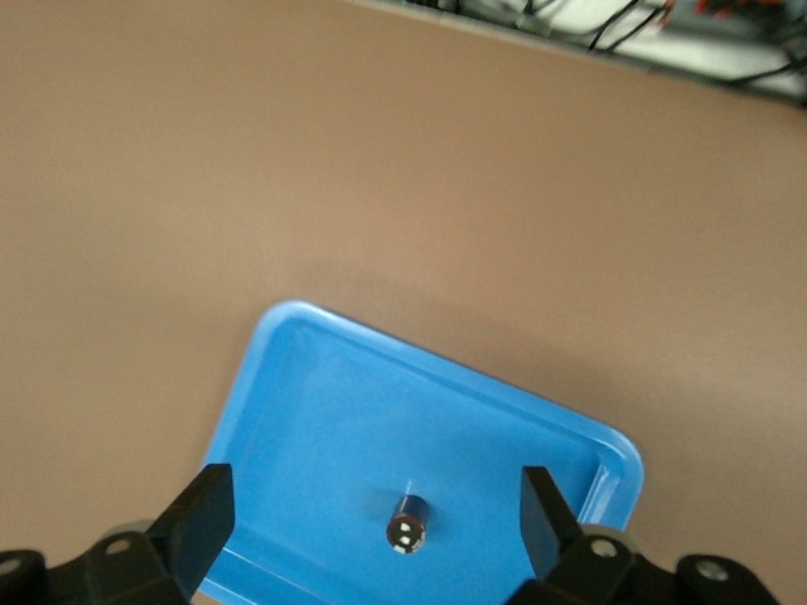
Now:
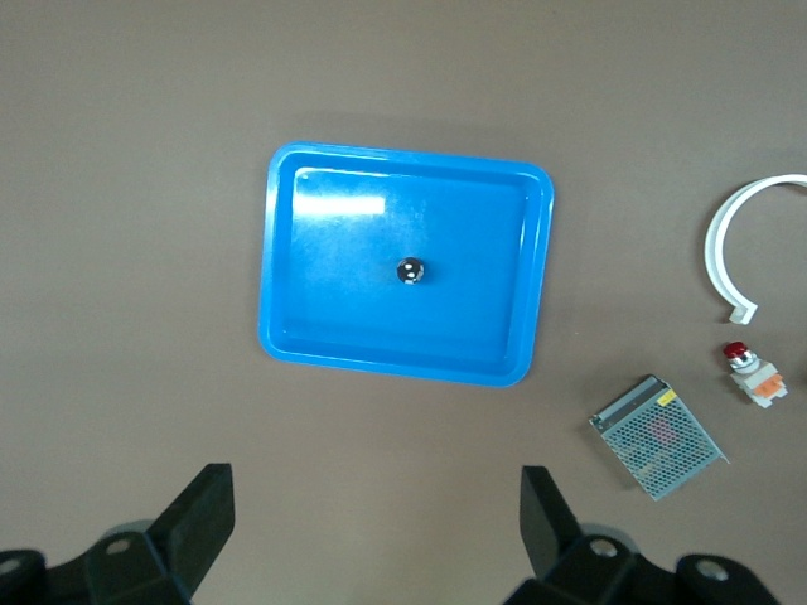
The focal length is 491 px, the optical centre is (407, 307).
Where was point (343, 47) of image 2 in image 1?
[403, 196]
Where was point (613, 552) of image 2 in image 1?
on the gripper
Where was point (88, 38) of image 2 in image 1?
[95, 100]
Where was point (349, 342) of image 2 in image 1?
[297, 584]
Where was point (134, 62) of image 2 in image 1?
[138, 141]
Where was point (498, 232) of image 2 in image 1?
hidden
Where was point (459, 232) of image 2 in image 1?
[491, 483]
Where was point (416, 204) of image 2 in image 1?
[442, 427]
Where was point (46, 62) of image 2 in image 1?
[36, 113]
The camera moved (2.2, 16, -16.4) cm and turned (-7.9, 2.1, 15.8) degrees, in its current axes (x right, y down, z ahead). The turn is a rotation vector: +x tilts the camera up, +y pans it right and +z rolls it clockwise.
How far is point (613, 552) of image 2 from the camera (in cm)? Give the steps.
Same point in image 1: it moves with the camera, so can't triangulate
Depth ≈ 10.1 cm
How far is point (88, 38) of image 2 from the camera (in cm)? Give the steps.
Same point in image 1: (95, 100)
Lens distortion: small
With the camera's turn undone = (95, 100) rotated by (7.9, -2.1, -15.8) degrees = (-9, 116)
Shift in x = -9 − 88 = -97 px
Pixels from centre = -9 − 407 = -416 px
Depth = (focal length × move right − pixels from centre × move ahead) / shift = (491 × 2.2 − (-416) × (-16.4)) / (-97) = (1080.2 − 6822.4) / (-97) = -5742.2 / (-97) = 59.2 cm
